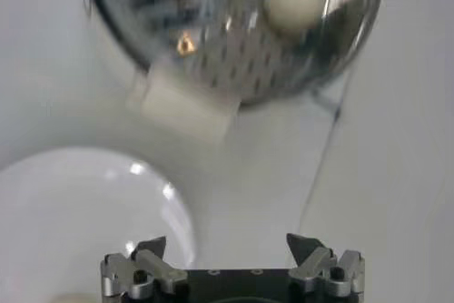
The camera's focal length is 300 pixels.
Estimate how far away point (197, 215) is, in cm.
48.2
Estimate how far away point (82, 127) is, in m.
0.402
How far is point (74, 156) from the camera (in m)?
0.380
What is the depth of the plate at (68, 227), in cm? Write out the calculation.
True span ≈ 19.5 cm
Opposite edges: (21, 160), (78, 292)
Span in pixels = √((78 − 21)² + (292 − 160)²) = 144 px
Distance = focal length × true span / span in pixels = 300 × 19.5 / 144 = 40.6 cm
